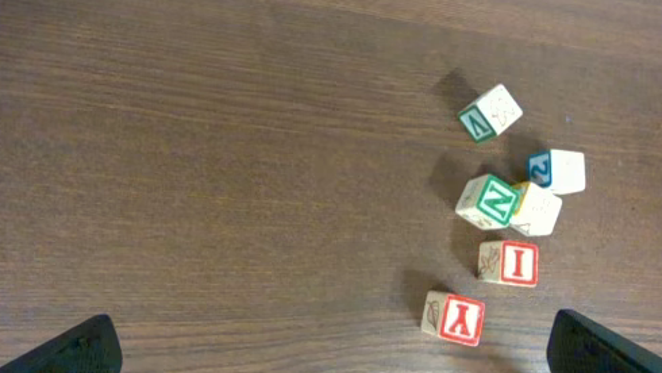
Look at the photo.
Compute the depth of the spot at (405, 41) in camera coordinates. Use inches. It's about 14 inches away.
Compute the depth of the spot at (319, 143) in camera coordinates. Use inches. It's about 13 inches away.
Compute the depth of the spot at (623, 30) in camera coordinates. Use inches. It's about 17 inches away.
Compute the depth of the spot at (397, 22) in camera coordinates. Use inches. It's about 14 inches away.
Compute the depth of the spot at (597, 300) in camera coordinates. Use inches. It's about 14 inches away.
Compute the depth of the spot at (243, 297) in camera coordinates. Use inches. It's about 12 inches away.
